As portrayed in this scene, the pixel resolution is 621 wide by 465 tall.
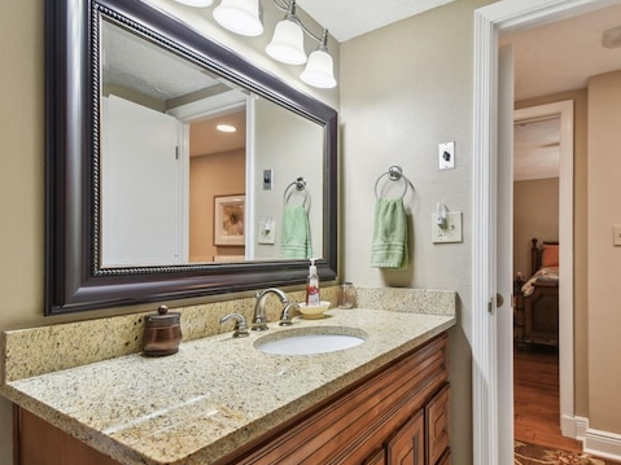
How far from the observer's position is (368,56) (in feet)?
5.70

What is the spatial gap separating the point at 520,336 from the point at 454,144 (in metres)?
3.45

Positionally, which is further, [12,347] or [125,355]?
[125,355]

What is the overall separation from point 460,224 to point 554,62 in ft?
3.98

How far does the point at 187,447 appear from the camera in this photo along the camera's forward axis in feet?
1.66

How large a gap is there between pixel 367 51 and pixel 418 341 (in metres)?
1.35

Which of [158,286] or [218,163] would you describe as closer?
[158,286]

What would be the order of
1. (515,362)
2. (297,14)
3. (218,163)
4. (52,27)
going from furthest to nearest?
(515,362) → (297,14) → (218,163) → (52,27)

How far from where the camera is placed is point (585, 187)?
205 cm

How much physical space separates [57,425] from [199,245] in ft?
2.06

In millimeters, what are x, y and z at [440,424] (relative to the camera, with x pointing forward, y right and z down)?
(1293, 476, 699)

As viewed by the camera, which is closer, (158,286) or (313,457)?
(313,457)

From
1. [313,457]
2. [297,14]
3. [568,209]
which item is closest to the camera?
[313,457]

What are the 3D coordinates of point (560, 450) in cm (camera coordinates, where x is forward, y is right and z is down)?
(192, 140, 122)

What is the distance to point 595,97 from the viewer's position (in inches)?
78.0

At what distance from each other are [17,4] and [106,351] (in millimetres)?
781

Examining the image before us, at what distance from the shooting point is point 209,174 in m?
1.26

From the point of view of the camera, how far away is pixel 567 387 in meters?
2.05

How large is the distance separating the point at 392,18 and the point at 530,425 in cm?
247

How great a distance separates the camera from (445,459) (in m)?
1.33

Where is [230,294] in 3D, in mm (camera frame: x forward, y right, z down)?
(1266, -261, 208)

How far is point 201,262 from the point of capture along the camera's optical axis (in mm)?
1207

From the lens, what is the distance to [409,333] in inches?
44.8
